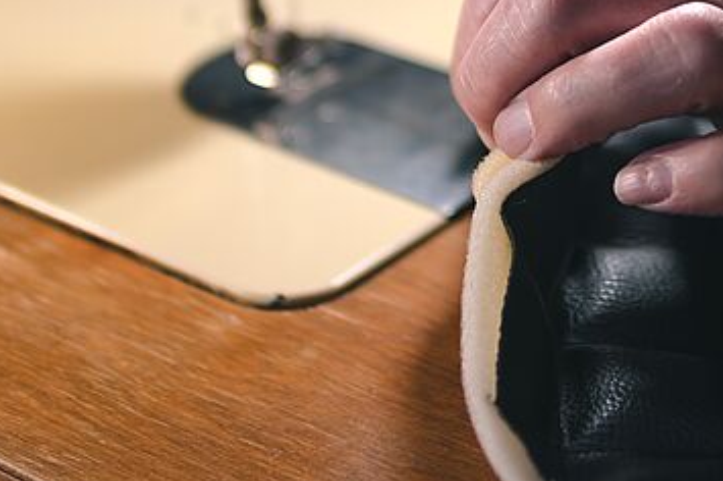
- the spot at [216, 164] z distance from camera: 83.0 cm.
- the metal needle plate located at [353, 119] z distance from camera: 84.9 cm.
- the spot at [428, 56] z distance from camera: 89.3 cm.
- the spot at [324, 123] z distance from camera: 84.7 cm.
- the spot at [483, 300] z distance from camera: 68.8 cm.
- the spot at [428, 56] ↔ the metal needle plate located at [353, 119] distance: 5.2 cm.
